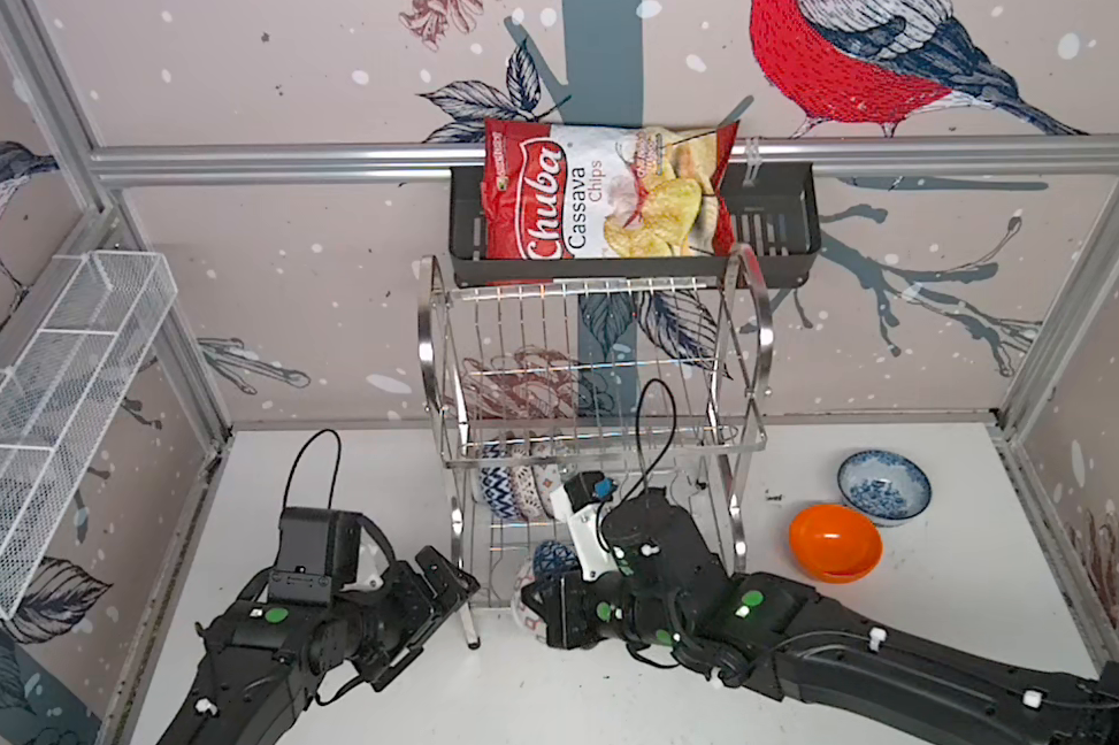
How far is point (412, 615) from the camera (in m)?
0.743
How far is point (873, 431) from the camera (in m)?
1.262
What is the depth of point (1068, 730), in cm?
46.3
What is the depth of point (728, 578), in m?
0.645
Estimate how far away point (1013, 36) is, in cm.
90.1
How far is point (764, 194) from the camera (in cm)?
96.5
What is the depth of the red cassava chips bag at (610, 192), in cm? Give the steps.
Edge pixels: (610, 124), (610, 259)
Actual span ≈ 13.7 cm
Span in pixels = 259 − 124 = 135 px
Focal length ≈ 840 px
Depth = focal length × actual span ÷ span in pixels = 840 × 13.7 ÷ 135 = 85.2 cm
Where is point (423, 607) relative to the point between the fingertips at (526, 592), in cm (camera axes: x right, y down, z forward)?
-8.7, 0.6, -6.1
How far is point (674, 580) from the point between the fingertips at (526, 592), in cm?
22.1
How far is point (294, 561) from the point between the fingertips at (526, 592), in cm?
23.2
